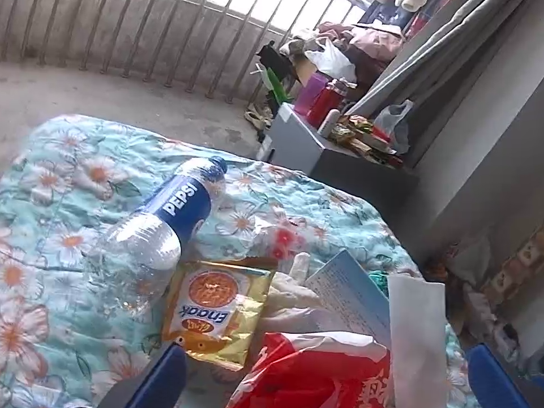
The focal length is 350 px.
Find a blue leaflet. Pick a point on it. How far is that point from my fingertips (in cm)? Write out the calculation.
Where the fingertips would meet: pixel (323, 342), depth ≈ 13.1 cm
Blue leaflet: pixel (346, 295), depth ≈ 34.8 cm
Forward = object depth - fingertip depth = 34.8 - 13.1 = 21.7 cm
Right of the fingertips ≈ 2.3 cm
Down from the fingertips ≈ 0.9 cm
Straight-line distance = √(forward² + right² + down²) = √(21.7² + 2.3² + 0.9²) = 21.8 cm
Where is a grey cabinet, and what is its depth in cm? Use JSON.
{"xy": [324, 154], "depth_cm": 110.0}
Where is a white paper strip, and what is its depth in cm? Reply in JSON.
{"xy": [416, 346], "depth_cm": 31.5}
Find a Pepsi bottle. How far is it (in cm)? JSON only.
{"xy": [158, 232], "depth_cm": 25.9}
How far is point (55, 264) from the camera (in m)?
0.241
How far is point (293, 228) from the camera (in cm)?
43.8
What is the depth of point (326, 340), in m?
0.240
